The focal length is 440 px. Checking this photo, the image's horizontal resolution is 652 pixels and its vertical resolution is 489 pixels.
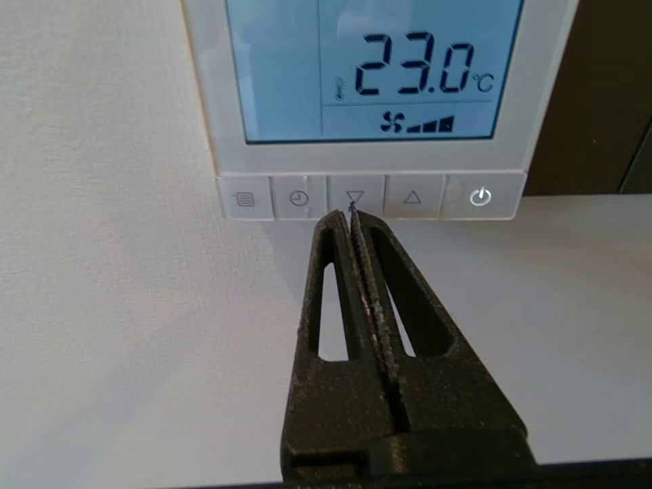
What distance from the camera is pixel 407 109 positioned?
0.368ft

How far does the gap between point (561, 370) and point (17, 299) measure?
0.233 metres

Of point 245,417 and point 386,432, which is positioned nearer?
point 386,432

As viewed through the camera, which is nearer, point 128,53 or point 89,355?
point 128,53

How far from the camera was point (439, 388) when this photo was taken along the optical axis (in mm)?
75

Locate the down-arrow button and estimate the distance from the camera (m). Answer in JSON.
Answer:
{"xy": [359, 188], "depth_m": 0.125}

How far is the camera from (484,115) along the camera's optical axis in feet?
0.369

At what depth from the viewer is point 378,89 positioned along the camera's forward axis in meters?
0.110

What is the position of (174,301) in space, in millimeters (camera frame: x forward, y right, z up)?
(176, -63, -24)

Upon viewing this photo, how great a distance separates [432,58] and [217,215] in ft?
0.283

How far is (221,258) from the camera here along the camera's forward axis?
164mm

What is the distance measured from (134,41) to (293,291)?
0.332 feet

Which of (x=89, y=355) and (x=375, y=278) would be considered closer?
(x=375, y=278)

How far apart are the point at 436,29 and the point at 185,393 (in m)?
0.188

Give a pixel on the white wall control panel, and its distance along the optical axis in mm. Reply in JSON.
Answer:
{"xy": [372, 162], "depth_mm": 121}

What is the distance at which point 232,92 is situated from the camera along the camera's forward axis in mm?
110

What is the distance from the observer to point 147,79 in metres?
0.126

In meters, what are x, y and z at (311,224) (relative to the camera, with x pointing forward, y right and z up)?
(0.155, -0.006, 0.007)

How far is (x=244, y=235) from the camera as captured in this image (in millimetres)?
158

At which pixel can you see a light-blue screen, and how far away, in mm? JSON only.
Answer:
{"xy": [369, 67], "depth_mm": 106}
